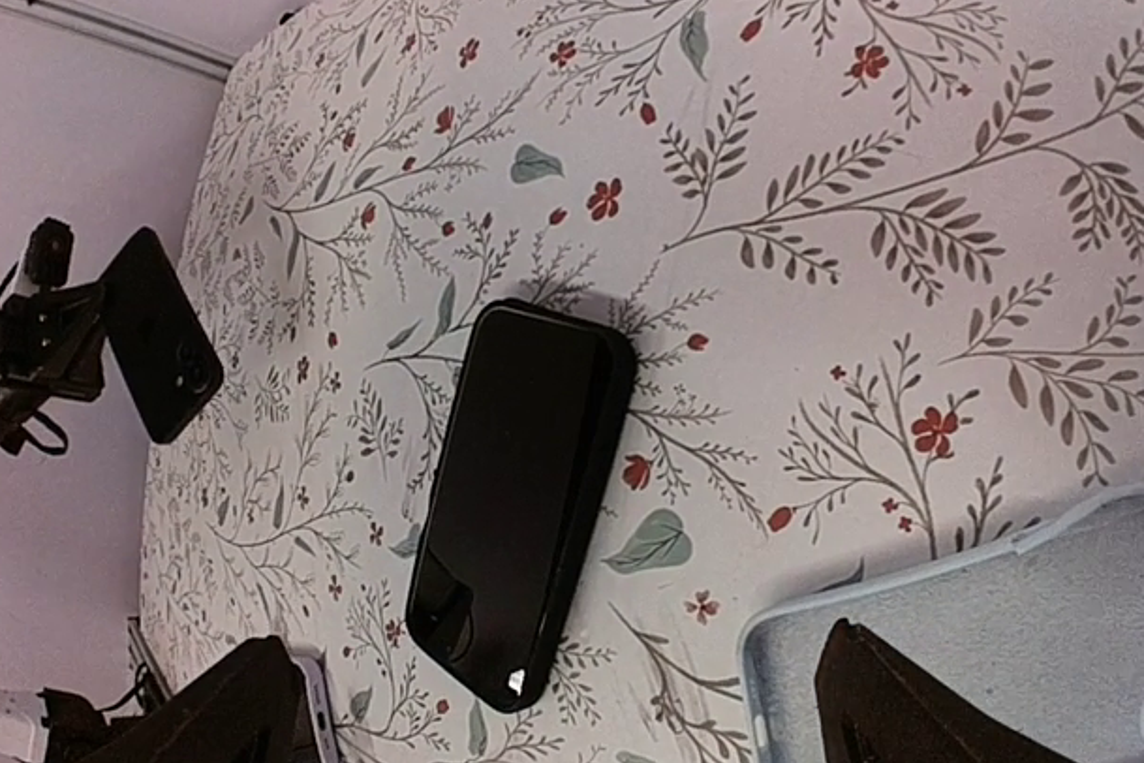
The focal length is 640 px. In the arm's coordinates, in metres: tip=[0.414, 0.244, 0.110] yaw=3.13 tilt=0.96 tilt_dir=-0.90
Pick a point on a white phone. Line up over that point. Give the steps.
White phone: at (314, 748)
Spot straight below the gripper: (787, 593)
Offset right in the picture ≈ -0.266 m
Offset up in the picture ≈ -0.115 m
Picture right, in the arm's axes = (cos(yaw), sin(yaw)) = (cos(3.13), sin(3.13)) = (-1.000, 0.012)
Picture up, in the arm's axes = (-sin(yaw), cos(yaw)) = (-0.012, -1.000)
Move = offset right · picture right + offset up · picture up = -0.266 · (-1.000, 0.012) + (-0.115) · (-0.012, -1.000) = (0.267, 0.112) m
New position = tip + move = (0.414, 0.244) + (0.267, 0.112) = (0.681, 0.356) m
Length of the move = √(0.267² + 0.112²) = 0.290 m
Lined up to begin with (within 0.02 m)? 0.290 ≥ 0.02, so no
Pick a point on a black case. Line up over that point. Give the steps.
Black case: at (566, 574)
Spot straight below the gripper: (787, 593)
Offset right in the picture ≈ -0.077 m
Offset up in the picture ≈ 0.006 m
Picture right, in the arm's axes = (cos(yaw), sin(yaw)) = (cos(3.13), sin(3.13)) = (-1.000, 0.012)
Picture up, in the arm's axes = (-sin(yaw), cos(yaw)) = (-0.012, -1.000)
Move = offset right · picture right + offset up · picture up = -0.077 · (-1.000, 0.012) + 0.006 · (-0.012, -1.000) = (0.077, -0.007) m
New position = tip + move = (0.414, 0.244) + (0.077, -0.007) = (0.491, 0.237) m
Length of the move = √(0.077² + (-0.007)²) = 0.077 m
Lined up to begin with (within 0.02 m)? 0.077 ≥ 0.02, so no
